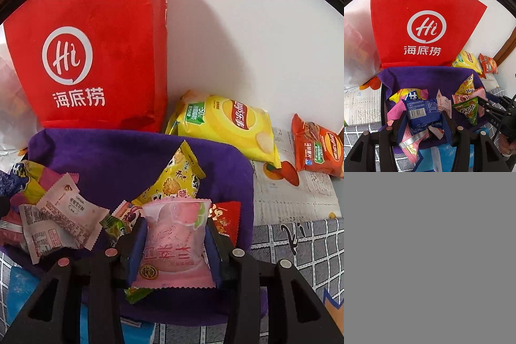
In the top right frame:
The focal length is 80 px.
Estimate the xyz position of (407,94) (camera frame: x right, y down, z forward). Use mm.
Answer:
(-38, 15, 135)

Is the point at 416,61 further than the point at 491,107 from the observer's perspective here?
Yes

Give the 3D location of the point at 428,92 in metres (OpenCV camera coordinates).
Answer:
(-0.005, 0.018, 0.231)

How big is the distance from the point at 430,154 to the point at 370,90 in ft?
0.79

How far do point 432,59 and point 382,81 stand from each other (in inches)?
5.84

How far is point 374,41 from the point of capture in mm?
180

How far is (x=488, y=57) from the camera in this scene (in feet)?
1.32

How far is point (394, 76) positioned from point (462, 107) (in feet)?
0.68

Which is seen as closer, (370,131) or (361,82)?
(370,131)

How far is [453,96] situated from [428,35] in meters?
0.18

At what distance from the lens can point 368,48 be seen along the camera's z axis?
15.9 cm

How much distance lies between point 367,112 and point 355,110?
0.145 feet

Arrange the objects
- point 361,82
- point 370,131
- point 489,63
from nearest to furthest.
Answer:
point 370,131, point 361,82, point 489,63

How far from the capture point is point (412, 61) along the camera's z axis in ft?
0.71

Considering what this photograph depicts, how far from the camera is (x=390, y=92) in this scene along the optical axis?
0.581 ft

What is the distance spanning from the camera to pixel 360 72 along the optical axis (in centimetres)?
15.4

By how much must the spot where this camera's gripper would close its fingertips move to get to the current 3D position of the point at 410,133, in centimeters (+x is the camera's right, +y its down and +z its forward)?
(-1.9, 2.9, -2.1)

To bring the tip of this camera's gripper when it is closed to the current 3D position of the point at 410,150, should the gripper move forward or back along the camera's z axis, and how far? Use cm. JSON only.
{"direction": "back", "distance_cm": 3.3}

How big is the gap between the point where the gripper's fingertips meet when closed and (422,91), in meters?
0.06

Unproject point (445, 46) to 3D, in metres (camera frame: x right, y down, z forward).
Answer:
(0.043, -0.103, 0.194)

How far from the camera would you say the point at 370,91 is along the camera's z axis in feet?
0.63

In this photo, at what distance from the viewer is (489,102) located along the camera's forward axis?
0.15 meters

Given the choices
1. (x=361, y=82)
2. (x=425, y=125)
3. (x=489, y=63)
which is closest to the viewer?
(x=425, y=125)

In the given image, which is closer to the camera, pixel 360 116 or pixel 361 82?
pixel 360 116

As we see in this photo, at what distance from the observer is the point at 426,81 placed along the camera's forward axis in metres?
0.25

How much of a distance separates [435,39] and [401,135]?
195 millimetres

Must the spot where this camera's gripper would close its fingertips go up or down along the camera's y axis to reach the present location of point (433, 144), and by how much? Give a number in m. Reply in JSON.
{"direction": "down", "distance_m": 0.070}
